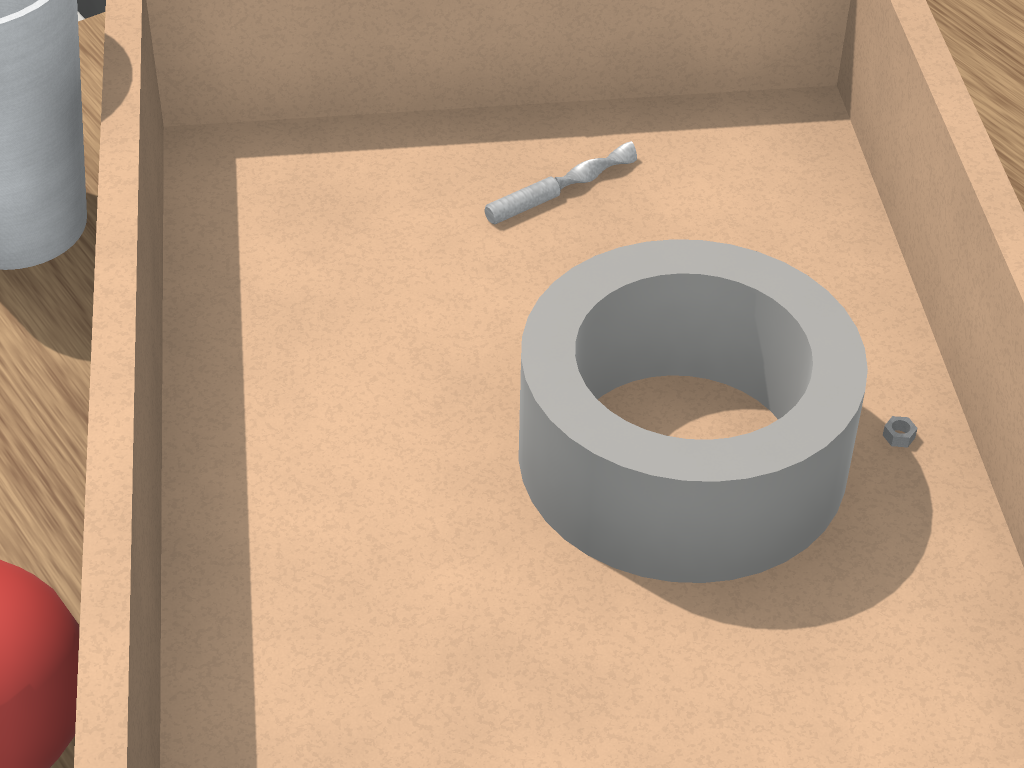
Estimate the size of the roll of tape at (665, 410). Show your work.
True size: about 10.7 cm
Opposite edges: (520, 404), (859, 418)
Size in pixels = sqrt((859 - 520)^2 + (418 - 404)^2) = 339 px
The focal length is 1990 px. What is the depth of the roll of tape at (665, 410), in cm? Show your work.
Depth = focal length * true size / size in pixels = 1990 * 10.7 / 339 = 62.8 cm
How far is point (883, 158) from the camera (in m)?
0.758
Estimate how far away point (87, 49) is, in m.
0.832
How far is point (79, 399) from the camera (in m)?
0.688
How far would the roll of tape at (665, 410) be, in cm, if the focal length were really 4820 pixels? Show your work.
Depth = focal length * true size / size in pixels = 4820 * 10.7 / 339 = 152.1 cm
